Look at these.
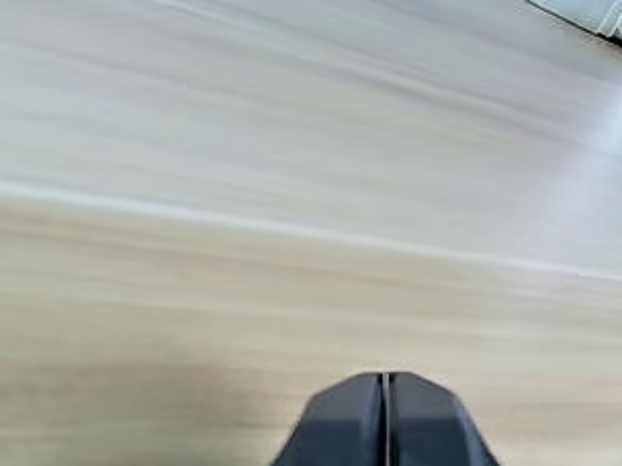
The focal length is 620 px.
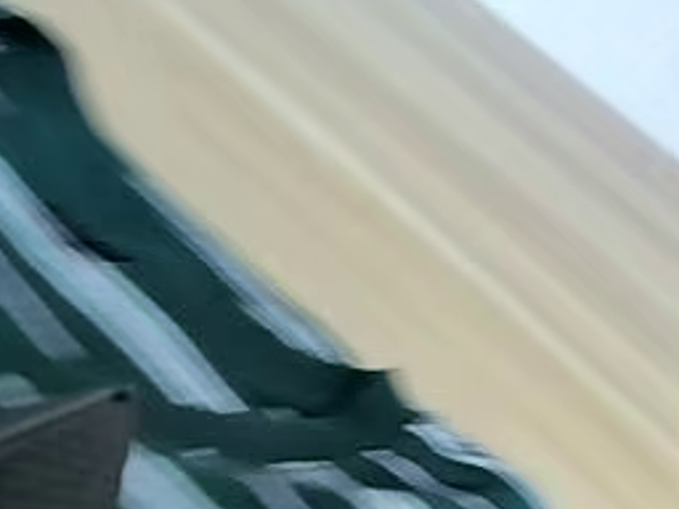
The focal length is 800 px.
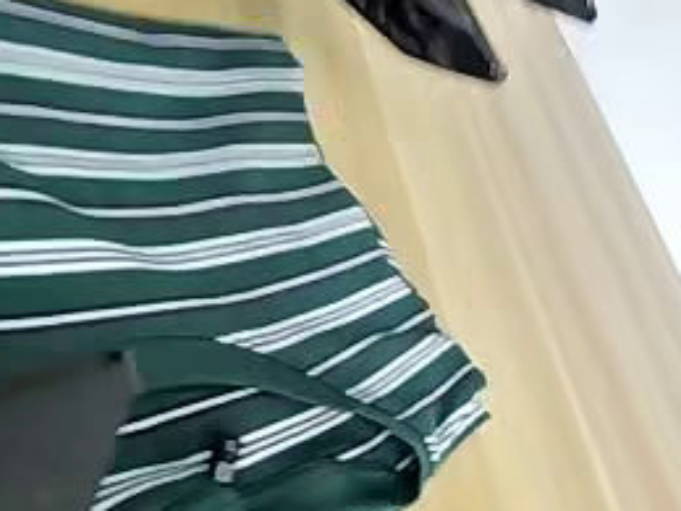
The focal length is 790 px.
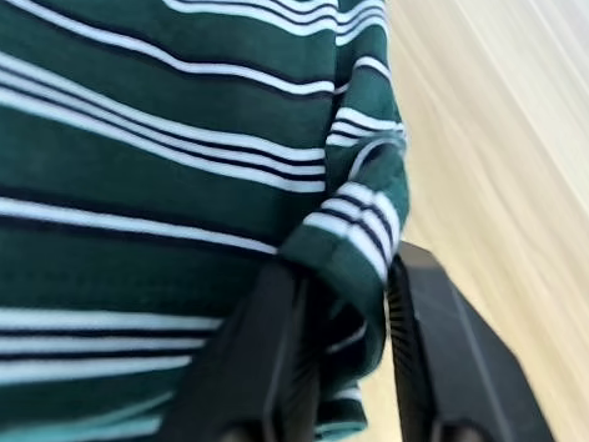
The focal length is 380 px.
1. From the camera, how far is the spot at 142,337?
95 millimetres
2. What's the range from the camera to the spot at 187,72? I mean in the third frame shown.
355 millimetres
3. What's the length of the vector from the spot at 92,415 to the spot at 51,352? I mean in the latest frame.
17 millimetres
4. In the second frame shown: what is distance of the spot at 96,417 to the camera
88 millimetres
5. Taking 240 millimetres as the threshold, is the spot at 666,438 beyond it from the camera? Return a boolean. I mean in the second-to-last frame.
True
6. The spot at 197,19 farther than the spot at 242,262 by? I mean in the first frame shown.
103 millimetres
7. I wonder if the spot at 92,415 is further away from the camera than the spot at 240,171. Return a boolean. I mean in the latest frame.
False
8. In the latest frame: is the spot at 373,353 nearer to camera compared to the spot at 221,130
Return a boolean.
True
